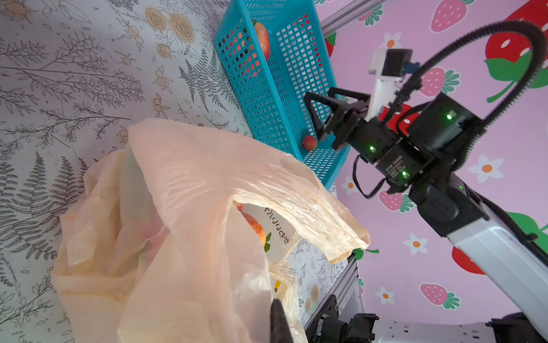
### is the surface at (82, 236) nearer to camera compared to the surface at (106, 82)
Yep.

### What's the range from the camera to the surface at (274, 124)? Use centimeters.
37.6 cm.

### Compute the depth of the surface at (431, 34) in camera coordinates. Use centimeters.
58.3 cm.

